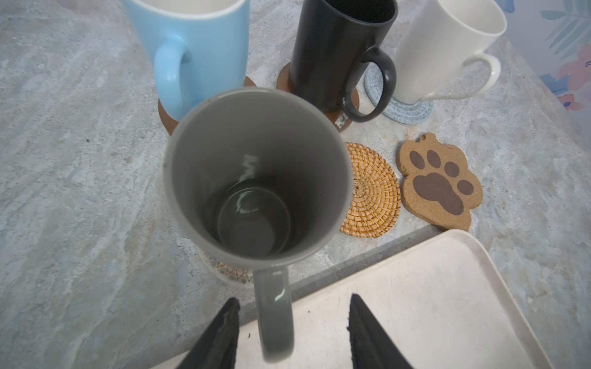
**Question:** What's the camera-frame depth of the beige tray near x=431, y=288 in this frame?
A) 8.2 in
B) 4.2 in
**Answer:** A

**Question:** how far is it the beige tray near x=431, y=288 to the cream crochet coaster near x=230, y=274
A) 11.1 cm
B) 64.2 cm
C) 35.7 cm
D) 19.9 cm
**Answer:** D

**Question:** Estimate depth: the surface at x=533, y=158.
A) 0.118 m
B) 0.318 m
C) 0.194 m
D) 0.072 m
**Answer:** B

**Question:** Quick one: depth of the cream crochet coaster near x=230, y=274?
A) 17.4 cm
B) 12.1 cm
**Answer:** A

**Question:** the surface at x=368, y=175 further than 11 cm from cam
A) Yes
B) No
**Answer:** A

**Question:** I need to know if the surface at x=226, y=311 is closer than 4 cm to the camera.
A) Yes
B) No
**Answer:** B

